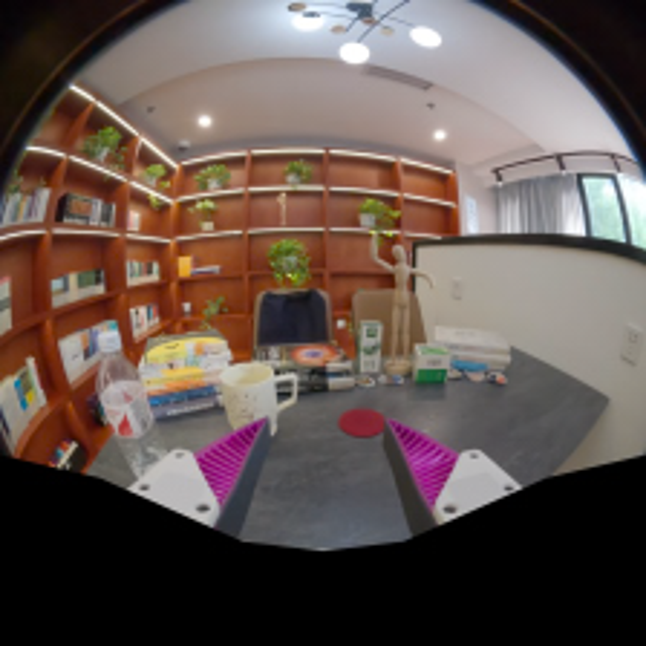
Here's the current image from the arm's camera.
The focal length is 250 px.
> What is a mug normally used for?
It is used for drinking hot or cold drinks.
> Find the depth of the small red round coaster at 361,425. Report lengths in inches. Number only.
16.5
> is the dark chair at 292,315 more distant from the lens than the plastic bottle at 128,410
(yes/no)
Yes
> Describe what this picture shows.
A gripper with two purple-lined fingers reaches over a grey desk holding various items, in a room lined with wooden bookshelves and green plants.
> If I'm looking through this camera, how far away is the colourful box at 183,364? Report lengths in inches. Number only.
18.7
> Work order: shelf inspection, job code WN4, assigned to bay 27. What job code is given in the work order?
WN4
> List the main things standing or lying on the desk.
Plastic bottle, mug, books, wooden figure, small boxes, red coaster
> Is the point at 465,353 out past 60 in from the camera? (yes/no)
No
